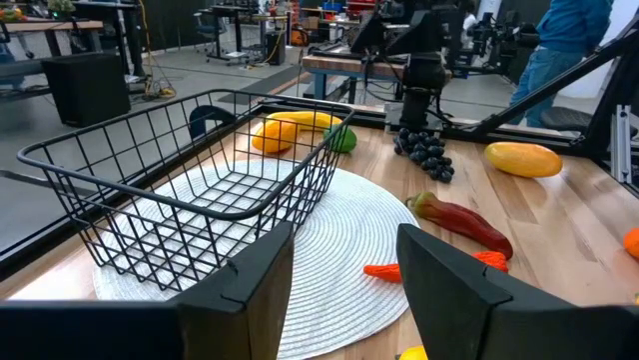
**Question:** Determine if the end effector, advanced 20 centimetres along its pointing direction, would still be short of the basket at (201, 190).
**Answer:** Yes.

**Question:** side-to-side offset of the basket at (201, 190) from fingertips
**Answer:** Left 18.1 centimetres.

